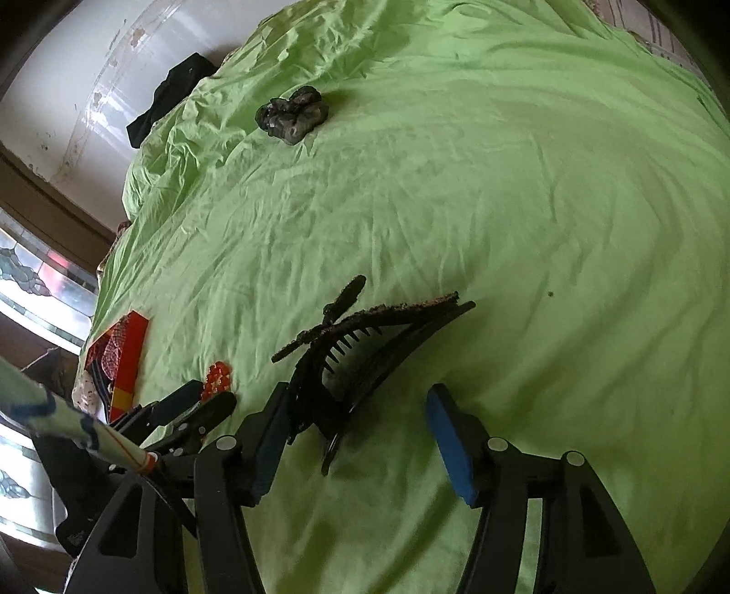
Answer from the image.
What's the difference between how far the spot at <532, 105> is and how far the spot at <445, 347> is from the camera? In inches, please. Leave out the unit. 1.1
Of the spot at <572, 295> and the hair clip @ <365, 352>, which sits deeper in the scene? hair clip @ <365, 352>
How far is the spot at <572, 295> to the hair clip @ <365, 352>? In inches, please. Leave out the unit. 4.2
